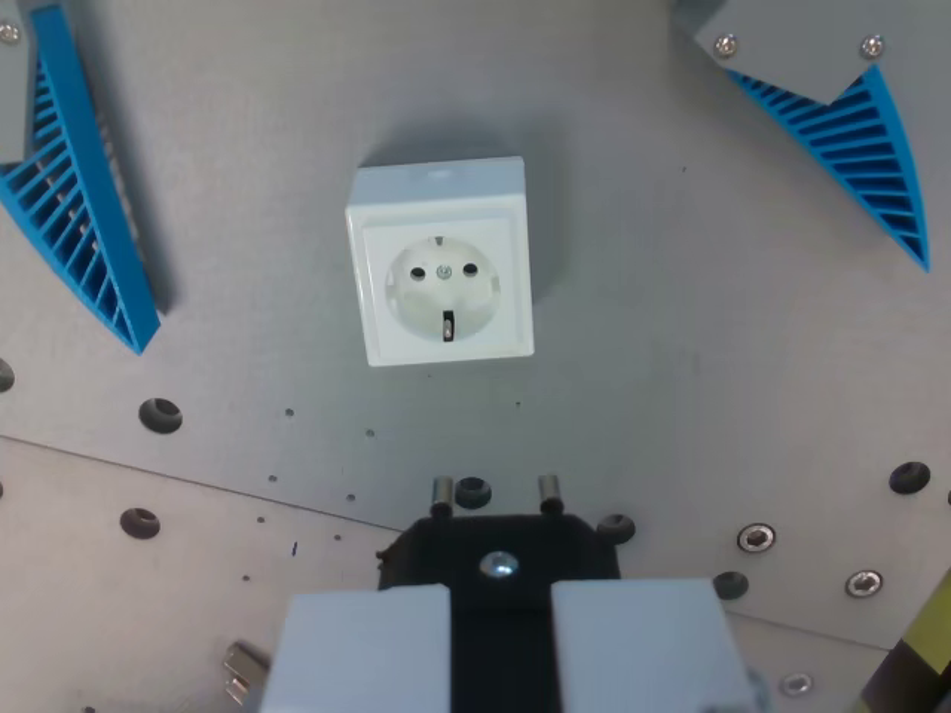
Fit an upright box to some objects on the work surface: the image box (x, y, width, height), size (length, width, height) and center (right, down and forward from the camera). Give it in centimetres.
1. white power socket: [346, 157, 187, 208], [6.1, 5.9, 5.1], [-1.1, -3.7, 32.9] cm

